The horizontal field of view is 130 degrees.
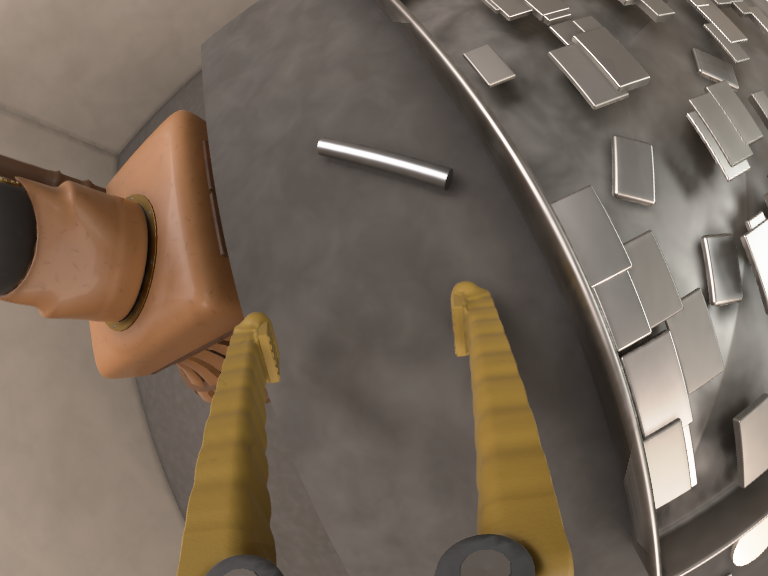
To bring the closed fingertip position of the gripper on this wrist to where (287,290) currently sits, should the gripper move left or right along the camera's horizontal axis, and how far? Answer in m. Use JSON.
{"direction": "left", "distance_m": 0.070}

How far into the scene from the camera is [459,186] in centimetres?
25.0

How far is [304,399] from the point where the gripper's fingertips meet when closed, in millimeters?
98

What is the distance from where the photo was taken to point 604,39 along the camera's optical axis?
180mm

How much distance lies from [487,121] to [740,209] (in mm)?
238

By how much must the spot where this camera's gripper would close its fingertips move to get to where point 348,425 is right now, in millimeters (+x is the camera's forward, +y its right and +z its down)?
(28, -14, 87)

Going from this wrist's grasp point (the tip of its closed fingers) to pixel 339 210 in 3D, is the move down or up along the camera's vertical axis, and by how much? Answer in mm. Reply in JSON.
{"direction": "up", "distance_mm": 92}

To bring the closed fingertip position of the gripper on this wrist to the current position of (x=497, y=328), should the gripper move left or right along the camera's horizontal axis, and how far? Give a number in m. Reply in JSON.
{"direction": "right", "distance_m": 0.070}

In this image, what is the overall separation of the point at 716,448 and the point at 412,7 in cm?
50.7

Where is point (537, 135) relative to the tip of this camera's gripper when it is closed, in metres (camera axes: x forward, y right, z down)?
(-0.004, 0.135, -0.145)

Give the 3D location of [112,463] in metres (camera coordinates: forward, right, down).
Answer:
(1.061, -1.261, 0.815)

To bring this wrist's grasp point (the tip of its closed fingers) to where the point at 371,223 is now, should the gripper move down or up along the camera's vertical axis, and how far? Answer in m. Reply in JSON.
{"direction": "up", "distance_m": 0.078}

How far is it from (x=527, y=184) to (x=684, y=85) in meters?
0.232

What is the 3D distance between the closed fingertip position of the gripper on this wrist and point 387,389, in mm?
59

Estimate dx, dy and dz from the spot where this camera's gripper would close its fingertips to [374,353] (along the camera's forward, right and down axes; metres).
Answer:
(0.027, 0.007, 0.025)

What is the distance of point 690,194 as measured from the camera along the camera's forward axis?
0.183 meters

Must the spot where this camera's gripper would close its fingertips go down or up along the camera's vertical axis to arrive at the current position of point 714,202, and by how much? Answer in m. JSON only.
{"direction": "up", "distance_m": 0.095}

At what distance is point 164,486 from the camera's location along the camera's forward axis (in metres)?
1.257

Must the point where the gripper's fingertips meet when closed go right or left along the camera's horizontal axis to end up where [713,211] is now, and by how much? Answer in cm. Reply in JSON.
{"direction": "right", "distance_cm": 27.9}

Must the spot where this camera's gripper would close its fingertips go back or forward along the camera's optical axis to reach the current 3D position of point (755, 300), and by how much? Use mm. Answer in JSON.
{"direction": "back", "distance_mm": 77}
